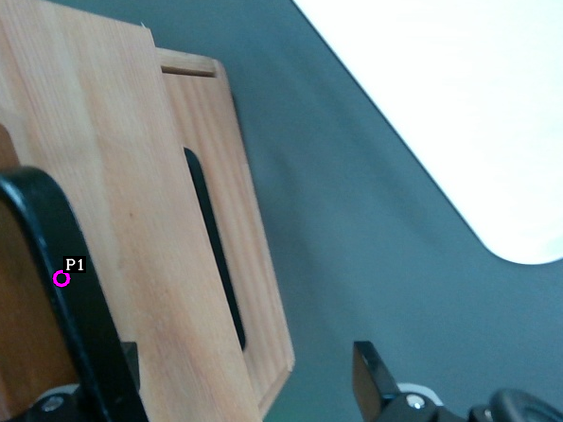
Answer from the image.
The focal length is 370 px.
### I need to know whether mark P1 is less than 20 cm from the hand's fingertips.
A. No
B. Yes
B

